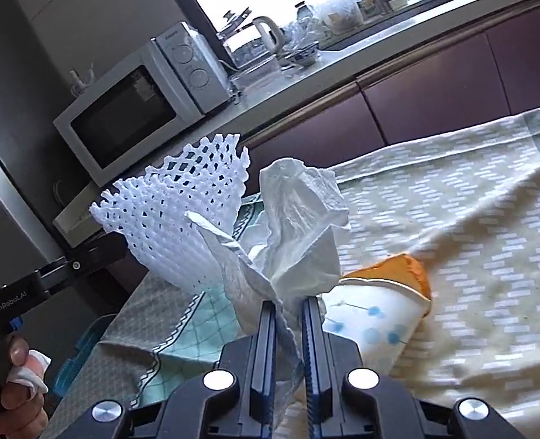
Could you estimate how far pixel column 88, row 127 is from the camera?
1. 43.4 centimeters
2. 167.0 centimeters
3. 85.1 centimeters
3. 85.1 centimeters
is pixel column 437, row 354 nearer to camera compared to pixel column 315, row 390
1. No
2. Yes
1. No
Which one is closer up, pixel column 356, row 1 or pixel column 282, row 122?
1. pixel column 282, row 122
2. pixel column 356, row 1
1. pixel column 282, row 122
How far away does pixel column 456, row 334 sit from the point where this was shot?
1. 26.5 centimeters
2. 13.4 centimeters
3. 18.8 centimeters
3. 18.8 centimeters
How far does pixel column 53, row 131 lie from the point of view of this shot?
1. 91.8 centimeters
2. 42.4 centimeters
1. 91.8 centimeters
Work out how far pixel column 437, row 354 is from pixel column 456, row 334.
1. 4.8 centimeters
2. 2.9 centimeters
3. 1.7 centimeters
3. 1.7 centimeters
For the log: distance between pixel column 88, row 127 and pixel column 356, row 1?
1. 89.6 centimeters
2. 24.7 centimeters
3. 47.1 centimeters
1. 89.6 centimeters
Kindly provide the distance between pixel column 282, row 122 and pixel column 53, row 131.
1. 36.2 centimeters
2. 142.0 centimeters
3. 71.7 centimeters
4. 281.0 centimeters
3. 71.7 centimeters
